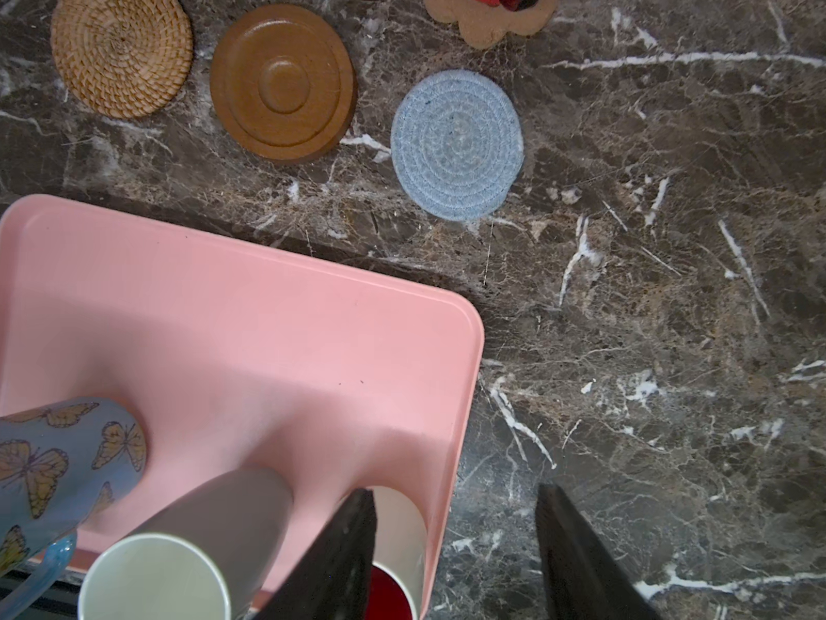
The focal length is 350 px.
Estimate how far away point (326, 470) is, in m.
0.285
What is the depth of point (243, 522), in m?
0.218
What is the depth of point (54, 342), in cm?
27.9
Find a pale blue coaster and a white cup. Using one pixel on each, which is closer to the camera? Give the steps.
Pale blue coaster: at (455, 125), depth ≈ 27.2 cm
White cup: at (186, 569), depth ≈ 21.0 cm
Comparison: 21.0 < 27.2
Answer: white cup
